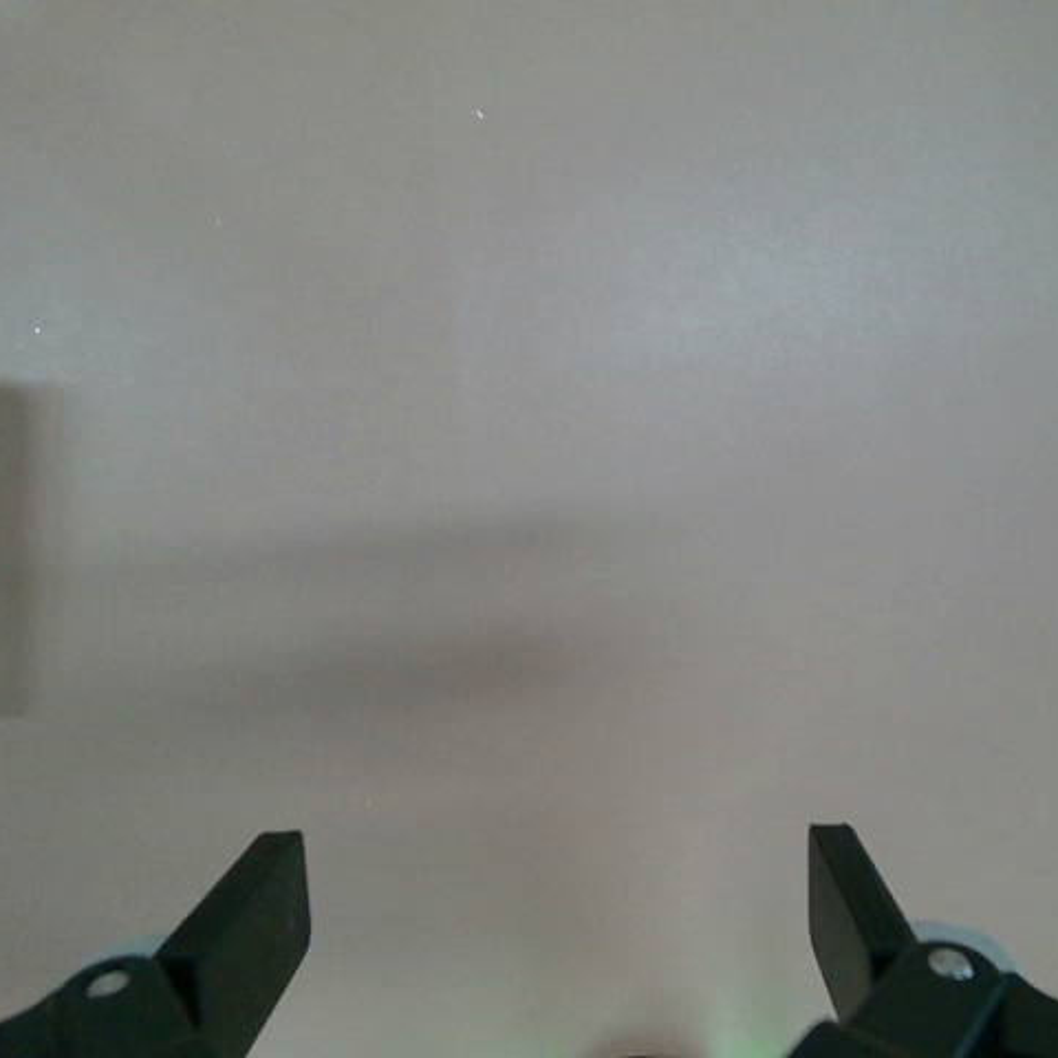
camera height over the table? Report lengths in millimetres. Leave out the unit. 623
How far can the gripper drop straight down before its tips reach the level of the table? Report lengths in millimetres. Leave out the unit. 471
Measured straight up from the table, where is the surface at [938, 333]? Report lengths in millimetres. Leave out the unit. 0
